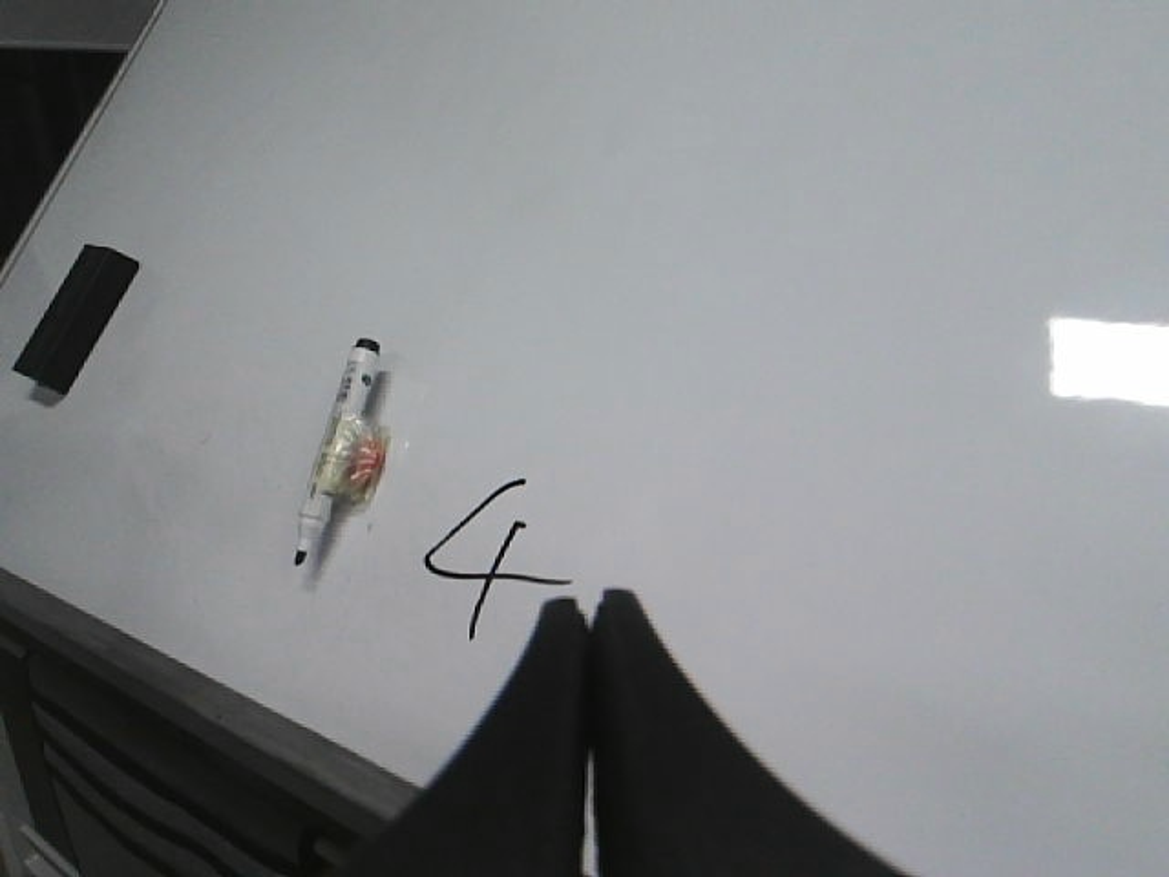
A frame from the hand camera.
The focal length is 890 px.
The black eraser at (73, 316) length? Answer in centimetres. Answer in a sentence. The estimated length of the black eraser at (73, 316) is 14.1 cm.
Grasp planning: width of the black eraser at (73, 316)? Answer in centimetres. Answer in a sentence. In reality, the black eraser at (73, 316) is 4.7 cm wide.
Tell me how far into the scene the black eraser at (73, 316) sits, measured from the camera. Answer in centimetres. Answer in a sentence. The black eraser at (73, 316) has a depth from the camera of 70.7 cm.
